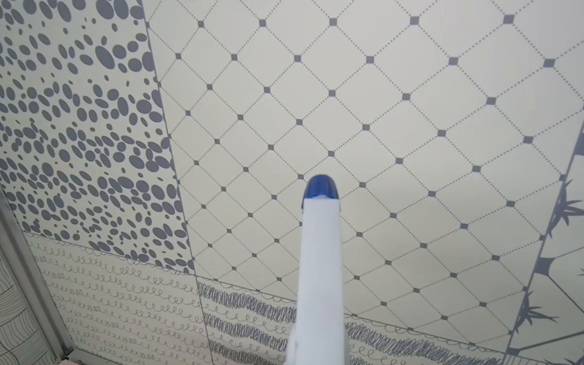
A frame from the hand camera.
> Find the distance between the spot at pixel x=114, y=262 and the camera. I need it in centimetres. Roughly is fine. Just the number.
55
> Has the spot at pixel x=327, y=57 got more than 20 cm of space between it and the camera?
yep
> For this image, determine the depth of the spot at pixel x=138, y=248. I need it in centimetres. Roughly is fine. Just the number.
51
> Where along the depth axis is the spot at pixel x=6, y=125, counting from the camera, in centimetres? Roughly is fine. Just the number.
53
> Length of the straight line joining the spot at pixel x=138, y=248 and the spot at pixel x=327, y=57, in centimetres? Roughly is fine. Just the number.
39
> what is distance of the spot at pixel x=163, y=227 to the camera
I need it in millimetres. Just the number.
476
